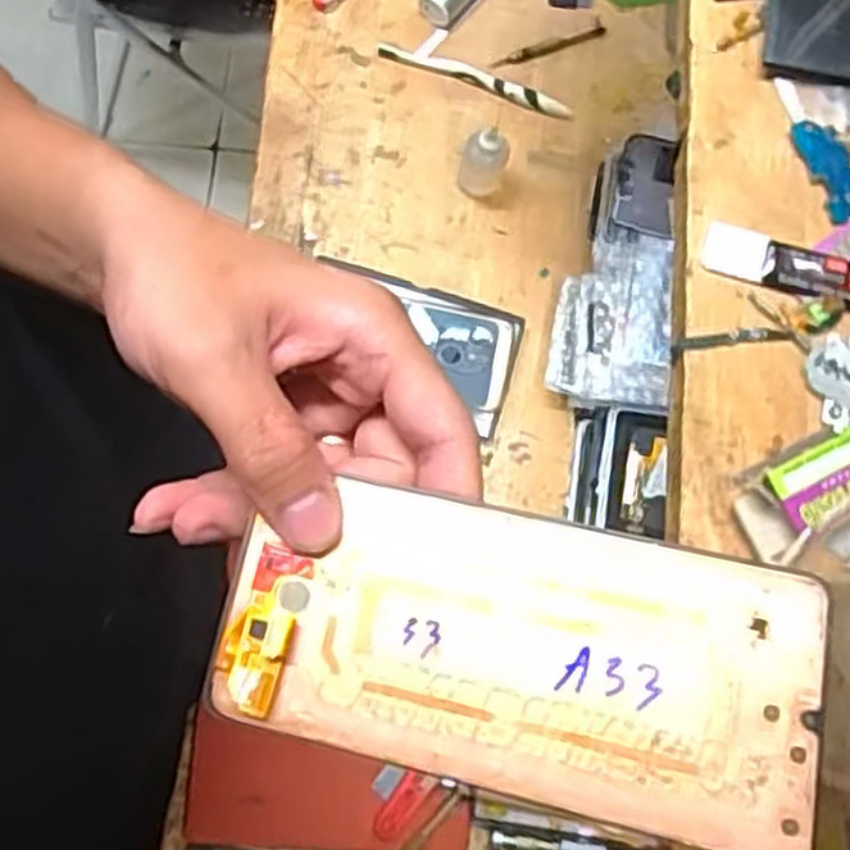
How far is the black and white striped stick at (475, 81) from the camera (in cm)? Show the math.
Endpoints: (379, 44), (571, 114)
Actual size ~ 17.9 cm
Size in the image = sqrt((571 - 379)**2 + (114 - 44)**2) = 204 px
Focal length ~ 930 px
Depth = focal length * actual size / size in the image = 930 * 17.9 / 204 = 81.6 cm
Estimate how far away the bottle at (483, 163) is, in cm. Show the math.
Endpoints: (491, 127), (475, 199)
Actual size ~ 6.0 cm
Size in the image = sqrt((491 - 475)**2 + (199 - 127)**2) = 74 px
Depth = focal length * actual size / size in the image = 930 * 6.0 / 74 = 75.4 cm
